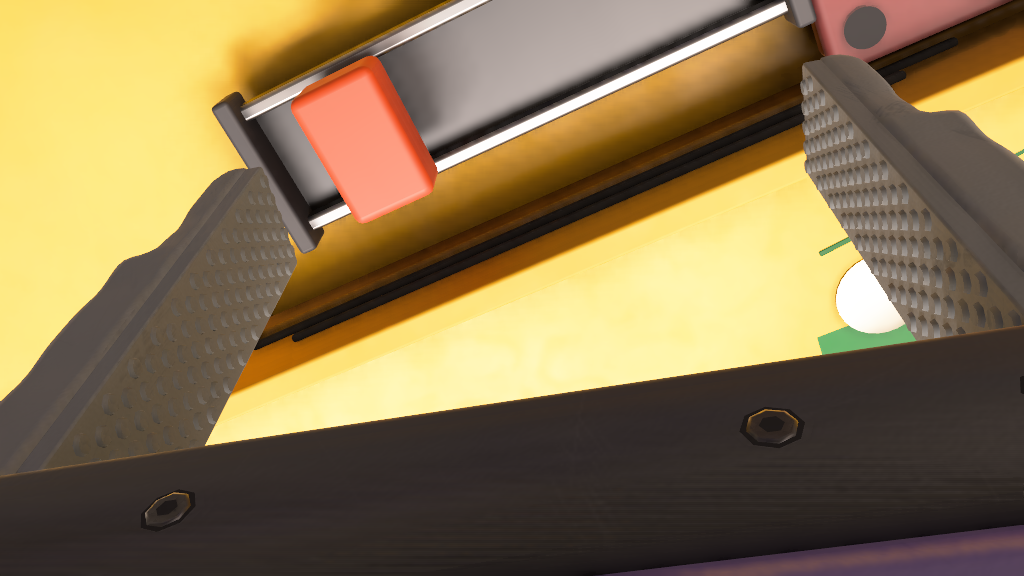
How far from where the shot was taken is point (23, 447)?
4.24 inches

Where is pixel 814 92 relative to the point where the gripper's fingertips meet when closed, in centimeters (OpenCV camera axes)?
(5.2, -1.2, -2.0)

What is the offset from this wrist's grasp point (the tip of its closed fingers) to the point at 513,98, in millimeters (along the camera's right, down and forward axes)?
(-4, -55, 186)

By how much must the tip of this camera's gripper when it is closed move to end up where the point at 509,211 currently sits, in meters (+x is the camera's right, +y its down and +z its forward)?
(-0.005, -0.010, 0.221)

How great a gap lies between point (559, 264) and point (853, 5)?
14.9cm

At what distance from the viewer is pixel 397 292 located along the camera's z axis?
0.39 meters

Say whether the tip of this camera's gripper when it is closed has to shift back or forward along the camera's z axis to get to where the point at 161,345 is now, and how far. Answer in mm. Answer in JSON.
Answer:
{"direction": "back", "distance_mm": 49}

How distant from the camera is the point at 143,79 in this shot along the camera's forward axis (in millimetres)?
381

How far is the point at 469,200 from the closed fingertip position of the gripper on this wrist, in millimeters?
222

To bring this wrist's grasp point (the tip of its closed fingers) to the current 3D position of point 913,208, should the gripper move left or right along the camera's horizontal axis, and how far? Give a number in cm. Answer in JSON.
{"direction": "right", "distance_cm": 5.1}

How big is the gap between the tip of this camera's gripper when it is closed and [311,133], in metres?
0.17

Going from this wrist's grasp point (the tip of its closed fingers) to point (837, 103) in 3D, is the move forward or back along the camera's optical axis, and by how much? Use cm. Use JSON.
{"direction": "back", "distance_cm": 3.4}

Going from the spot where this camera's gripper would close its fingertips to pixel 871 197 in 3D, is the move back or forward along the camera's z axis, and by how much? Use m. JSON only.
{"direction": "back", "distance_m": 0.048}

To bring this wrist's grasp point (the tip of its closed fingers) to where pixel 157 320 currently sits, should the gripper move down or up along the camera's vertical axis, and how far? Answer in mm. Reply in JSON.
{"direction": "down", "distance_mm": 30}

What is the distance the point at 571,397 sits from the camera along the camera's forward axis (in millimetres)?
76

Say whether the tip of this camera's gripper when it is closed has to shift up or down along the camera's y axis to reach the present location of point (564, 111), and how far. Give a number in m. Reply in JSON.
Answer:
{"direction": "up", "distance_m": 0.048}

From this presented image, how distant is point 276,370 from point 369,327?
4.5 centimetres

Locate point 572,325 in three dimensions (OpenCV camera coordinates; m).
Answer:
(0.030, 0.018, 0.432)

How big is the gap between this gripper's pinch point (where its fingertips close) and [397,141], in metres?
0.16

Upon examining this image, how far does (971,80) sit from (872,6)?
0.05 meters
